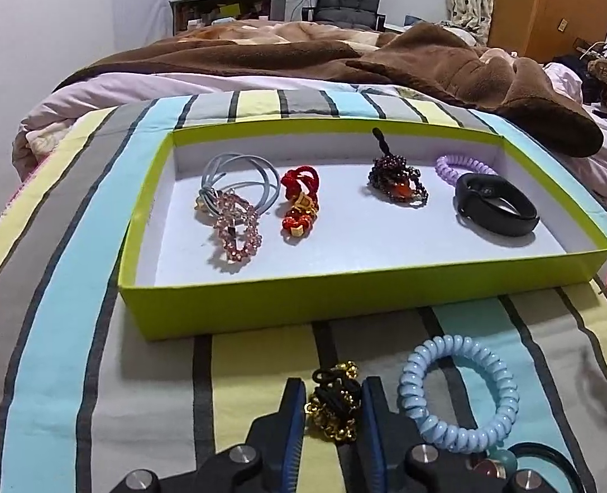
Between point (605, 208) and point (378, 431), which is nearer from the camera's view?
point (378, 431)

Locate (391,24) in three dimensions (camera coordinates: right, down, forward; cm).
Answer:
(60.5, -171.7, 215.0)

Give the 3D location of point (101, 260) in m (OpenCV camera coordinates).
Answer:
(-0.115, 0.004, 0.172)

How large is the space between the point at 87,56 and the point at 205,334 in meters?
1.81

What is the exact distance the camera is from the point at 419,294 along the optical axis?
0.474ft

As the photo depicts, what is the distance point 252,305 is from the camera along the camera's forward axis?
0.13m

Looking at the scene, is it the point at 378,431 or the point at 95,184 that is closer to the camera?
the point at 378,431

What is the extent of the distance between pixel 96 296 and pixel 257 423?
115mm

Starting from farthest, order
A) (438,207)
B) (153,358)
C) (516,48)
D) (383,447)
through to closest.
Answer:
(516,48), (438,207), (153,358), (383,447)

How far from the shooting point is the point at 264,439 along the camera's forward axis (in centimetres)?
8.1

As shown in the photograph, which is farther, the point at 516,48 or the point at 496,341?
the point at 516,48

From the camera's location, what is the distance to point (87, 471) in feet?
0.29

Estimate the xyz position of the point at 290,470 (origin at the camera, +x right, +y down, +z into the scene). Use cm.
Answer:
(-0.4, 5.3, 7.0)

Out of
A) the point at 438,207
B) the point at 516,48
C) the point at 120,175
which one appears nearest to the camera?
the point at 438,207

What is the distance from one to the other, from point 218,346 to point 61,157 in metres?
0.29

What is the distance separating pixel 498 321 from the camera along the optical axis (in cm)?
15.1

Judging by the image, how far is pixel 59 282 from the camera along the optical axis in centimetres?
15.8

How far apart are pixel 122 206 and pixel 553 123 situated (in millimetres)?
653

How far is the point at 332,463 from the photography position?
0.336 ft

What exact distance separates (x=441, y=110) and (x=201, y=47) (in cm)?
58.3

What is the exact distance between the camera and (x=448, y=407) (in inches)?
4.63

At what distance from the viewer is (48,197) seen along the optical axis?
224 mm

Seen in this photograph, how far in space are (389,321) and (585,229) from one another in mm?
172
